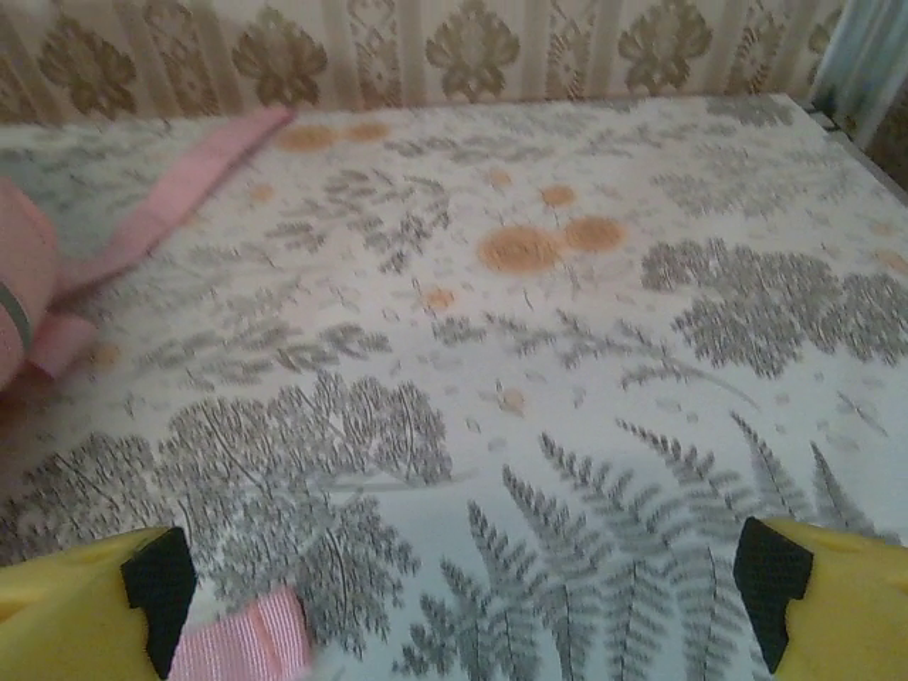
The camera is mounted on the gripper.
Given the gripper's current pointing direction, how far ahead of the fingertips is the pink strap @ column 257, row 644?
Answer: Around 3.5 cm forward.
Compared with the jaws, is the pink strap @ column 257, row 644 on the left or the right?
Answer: The answer is left.
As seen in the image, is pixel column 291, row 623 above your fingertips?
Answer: No.
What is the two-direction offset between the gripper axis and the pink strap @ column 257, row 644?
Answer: It's 5.8 cm left and 7.2 cm down in the gripper's frame.
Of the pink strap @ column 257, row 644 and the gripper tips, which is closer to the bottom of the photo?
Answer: The pink strap @ column 257, row 644 is nearer the bottom of the photo than the gripper tips.
